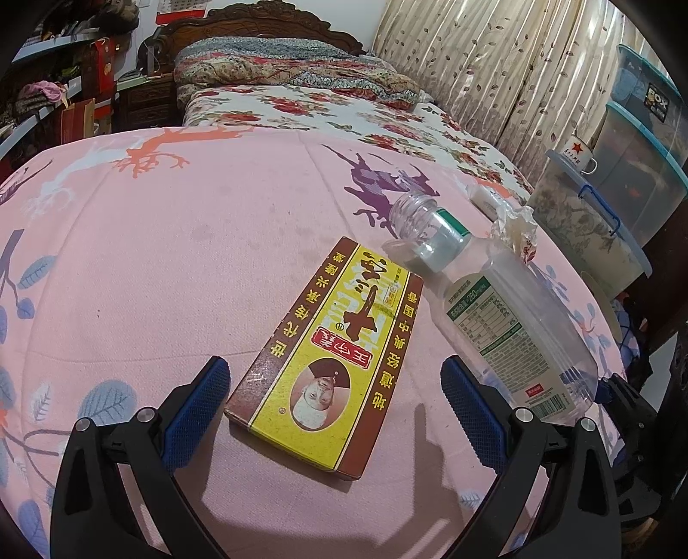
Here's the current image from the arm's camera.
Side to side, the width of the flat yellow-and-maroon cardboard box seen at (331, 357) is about 6 cm.
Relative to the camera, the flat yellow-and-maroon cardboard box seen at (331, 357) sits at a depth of 11 cm.
